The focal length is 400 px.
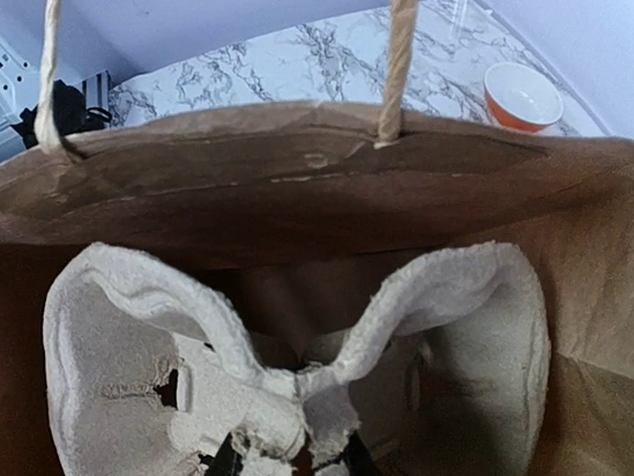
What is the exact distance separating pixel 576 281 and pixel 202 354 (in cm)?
12.9

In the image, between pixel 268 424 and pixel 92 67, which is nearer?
pixel 268 424

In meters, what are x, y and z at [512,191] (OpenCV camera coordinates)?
(0.061, -0.015, 0.115)

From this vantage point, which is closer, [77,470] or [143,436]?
[77,470]

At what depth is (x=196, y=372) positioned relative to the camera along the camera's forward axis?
129mm

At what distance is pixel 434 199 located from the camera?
125 mm

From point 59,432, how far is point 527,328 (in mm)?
165

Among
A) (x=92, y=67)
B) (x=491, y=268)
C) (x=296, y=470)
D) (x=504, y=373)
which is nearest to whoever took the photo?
(x=296, y=470)

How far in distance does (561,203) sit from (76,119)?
0.477 meters

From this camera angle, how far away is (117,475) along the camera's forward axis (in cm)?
11.3

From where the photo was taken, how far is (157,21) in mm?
550

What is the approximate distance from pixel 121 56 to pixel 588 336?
2.358ft

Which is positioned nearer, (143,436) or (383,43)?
(143,436)

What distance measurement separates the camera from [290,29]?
61.1 centimetres

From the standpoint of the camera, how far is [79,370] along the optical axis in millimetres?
112

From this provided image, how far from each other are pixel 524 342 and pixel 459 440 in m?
0.046

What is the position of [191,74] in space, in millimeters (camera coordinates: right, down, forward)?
(-193, -257, 567)

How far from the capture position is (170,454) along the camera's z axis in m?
0.128

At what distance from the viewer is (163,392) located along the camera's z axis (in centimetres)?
13.6

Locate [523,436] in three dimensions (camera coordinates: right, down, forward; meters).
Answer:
(0.074, 0.069, 0.116)

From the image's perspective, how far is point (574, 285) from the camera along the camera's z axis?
0.381ft

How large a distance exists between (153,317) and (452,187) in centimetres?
9.1

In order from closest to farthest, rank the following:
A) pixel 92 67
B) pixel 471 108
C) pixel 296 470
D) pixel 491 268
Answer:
pixel 296 470 < pixel 491 268 < pixel 471 108 < pixel 92 67
